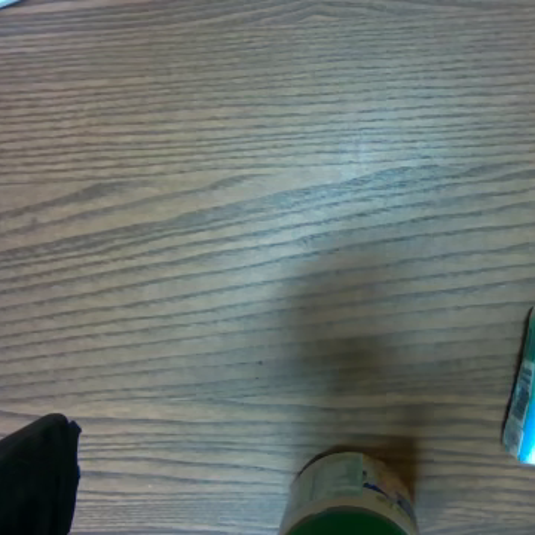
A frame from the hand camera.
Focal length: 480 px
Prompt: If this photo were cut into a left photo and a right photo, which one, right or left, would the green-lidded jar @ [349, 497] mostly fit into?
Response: right

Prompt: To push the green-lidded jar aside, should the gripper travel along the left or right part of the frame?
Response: right

